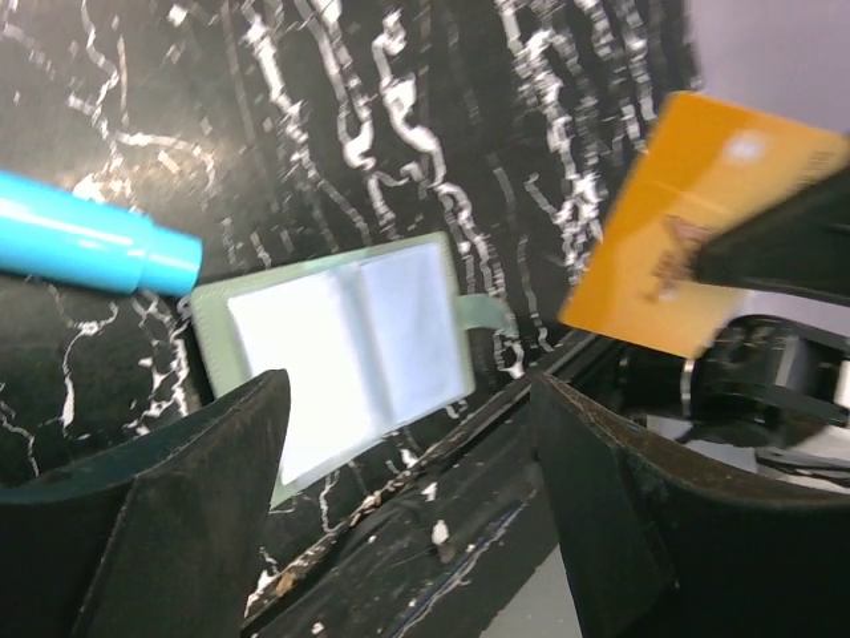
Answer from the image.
**Verify: TCP axis passes within 2 inches of the orange credit card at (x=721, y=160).**
No.

**Should the TCP slide left or right to align with the blue cylinder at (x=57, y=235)?**
Left.

**How far forward of the tool tip is the blue cylinder, along the tool axis? Use inches.**
About 2.1 inches.

**Robot self-check: advance 4.3 inches in gripper direction; still short of the orange credit card?**
No.

